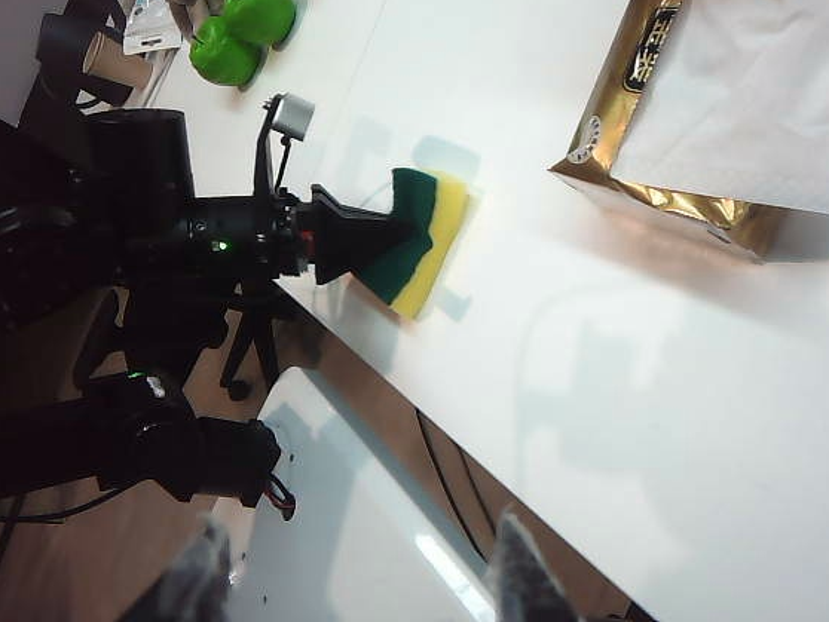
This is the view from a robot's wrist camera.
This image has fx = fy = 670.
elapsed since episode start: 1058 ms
- In which lateral direction, left or right, does the tissue pack at (734, 88) sit relative to the gripper?
- right
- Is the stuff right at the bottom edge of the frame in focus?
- No, it's blurry
- How far in front of the end effector tip, along its axis, is the tissue pack at (734, 88) (inches)?
- approx. 8.4 in
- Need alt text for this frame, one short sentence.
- A wrist-camera view of robot arms working at a white table.
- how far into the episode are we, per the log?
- 1058 ms
- Say whether the sponge at (418, 239) is less than 8 in from the pincer tips. Write 1 for yes and 0 for no.
- 0
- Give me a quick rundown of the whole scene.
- A black robot gripper is at a green and yellow sponge by a white table. A shiny gold package with white tissue-like sheets is on the table, and bright green objects sit near the top. Another black arm, a second white surface and a brown floor are visible on the lower left.
